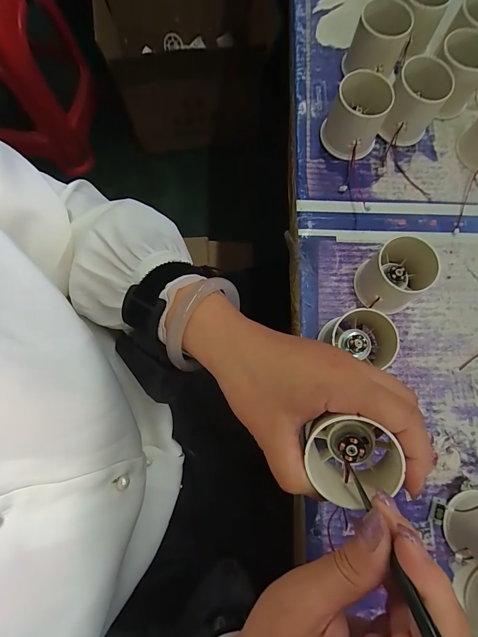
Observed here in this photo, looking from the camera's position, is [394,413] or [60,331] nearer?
[394,413]

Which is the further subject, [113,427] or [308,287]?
[308,287]

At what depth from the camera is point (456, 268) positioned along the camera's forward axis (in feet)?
1.047

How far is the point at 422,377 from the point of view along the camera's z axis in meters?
0.292

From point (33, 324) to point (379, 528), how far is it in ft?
0.653

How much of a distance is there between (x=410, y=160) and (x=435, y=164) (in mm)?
27

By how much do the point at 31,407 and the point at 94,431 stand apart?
0.127ft

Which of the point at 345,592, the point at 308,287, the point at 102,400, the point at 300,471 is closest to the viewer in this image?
the point at 345,592

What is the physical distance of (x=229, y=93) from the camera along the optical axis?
3.188ft

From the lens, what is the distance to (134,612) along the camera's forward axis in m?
0.273

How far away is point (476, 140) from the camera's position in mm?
336

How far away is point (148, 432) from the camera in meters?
0.289

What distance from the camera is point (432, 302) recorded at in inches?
12.20

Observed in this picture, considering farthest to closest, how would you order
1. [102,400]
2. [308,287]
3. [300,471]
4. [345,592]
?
[308,287] > [102,400] > [300,471] > [345,592]

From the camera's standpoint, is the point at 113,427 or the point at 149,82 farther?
the point at 149,82

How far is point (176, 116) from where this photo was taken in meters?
1.055

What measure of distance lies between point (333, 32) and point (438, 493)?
49.2 cm

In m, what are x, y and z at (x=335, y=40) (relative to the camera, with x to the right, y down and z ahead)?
(0.109, -0.311, 0.389)

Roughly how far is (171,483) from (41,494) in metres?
0.131

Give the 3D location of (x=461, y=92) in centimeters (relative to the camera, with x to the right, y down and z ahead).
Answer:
(22.6, -22.8, 34.4)

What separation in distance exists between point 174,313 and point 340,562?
0.532ft

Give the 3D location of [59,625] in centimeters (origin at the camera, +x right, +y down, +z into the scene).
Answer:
(-9.2, 15.8, 15.9)

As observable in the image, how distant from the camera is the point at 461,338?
0.302 meters
